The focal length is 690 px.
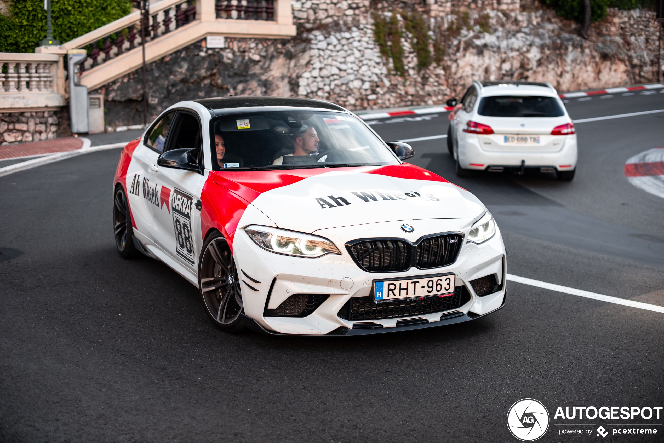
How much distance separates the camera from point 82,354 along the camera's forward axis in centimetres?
455

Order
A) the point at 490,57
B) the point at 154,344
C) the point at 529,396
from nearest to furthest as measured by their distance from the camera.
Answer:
the point at 529,396 < the point at 154,344 < the point at 490,57

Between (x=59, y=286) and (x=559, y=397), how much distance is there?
4.31 meters

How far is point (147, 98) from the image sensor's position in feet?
71.0

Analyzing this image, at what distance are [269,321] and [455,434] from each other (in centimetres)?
146

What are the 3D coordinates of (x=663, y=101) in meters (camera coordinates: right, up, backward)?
(12.80, 4.66, -26.80)

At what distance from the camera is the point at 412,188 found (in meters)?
5.13

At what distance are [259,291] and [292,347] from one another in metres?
0.51

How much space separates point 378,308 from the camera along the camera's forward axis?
4504 mm

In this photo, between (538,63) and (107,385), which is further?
(538,63)

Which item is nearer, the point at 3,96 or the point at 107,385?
the point at 107,385

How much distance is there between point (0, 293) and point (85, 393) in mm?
2446

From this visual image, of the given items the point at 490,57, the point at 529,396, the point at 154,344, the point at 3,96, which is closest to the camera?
the point at 529,396

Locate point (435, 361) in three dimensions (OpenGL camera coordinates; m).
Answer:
(0.67, -0.90, -4.47)

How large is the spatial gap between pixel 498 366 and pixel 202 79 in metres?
20.1

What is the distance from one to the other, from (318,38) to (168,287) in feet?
65.8

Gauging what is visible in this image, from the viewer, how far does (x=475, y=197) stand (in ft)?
17.4

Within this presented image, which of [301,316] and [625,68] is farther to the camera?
[625,68]

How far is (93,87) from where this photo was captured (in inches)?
795

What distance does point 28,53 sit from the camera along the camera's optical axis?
717 inches

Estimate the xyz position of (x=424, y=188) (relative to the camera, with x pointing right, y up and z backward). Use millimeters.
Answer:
(691, 246, -5188)

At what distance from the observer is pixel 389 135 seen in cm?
1862

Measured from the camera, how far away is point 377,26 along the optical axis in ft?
86.9
